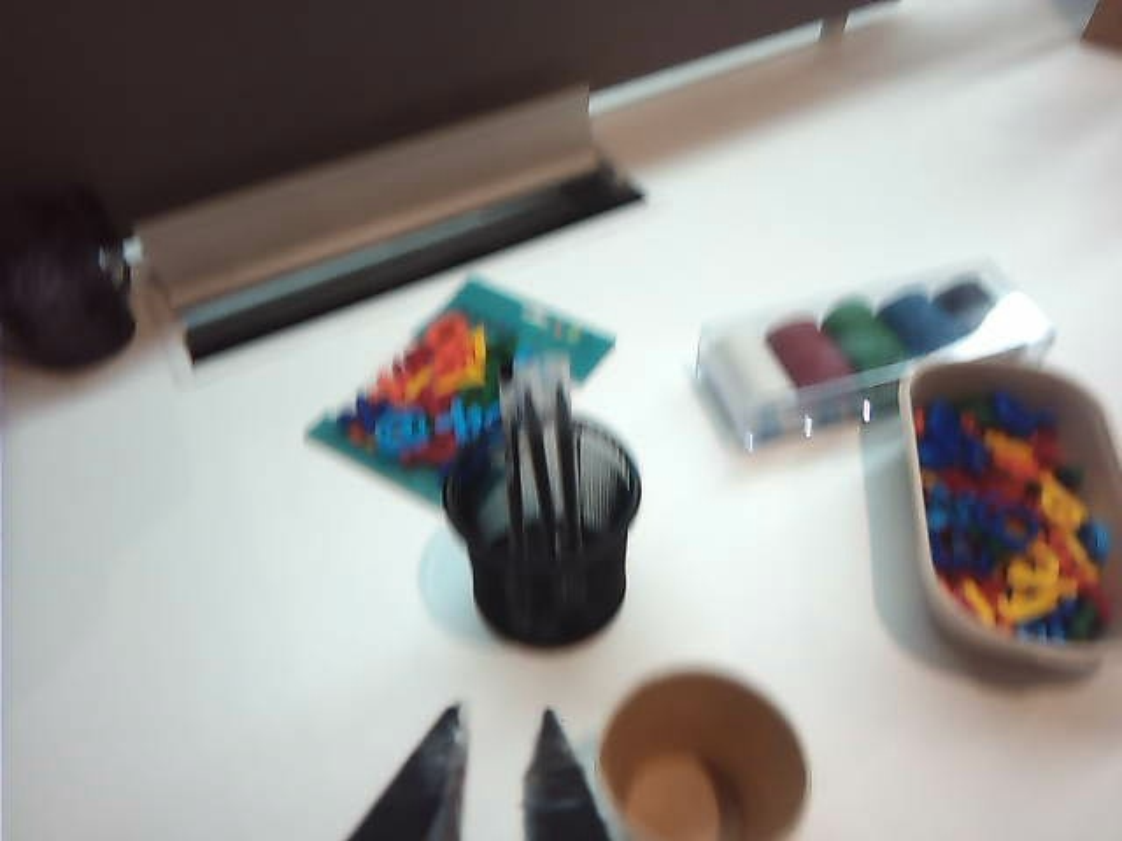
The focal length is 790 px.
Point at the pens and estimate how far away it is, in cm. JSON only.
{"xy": [535, 459], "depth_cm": 37.4}
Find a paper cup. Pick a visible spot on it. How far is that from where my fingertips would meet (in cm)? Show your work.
Where the fingertips would meet: at (498, 741), depth: about 9.5 cm
Paper cup: at (702, 763), depth: about 36.6 cm
Ahead = object depth - fingertip depth = 36.6 - 9.5 = 27.1 cm
Right of the fingertips: about 6.7 cm
Down from the fingertips: about 11.8 cm
Straight-line distance = sqrt(ahead^2 + right^2 + down^2) = sqrt(27.1^2 + 6.7^2 + 11.8^2) = 30.3 cm
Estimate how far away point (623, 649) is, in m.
0.413
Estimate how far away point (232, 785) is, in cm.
37.5
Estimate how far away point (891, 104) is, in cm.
73.9
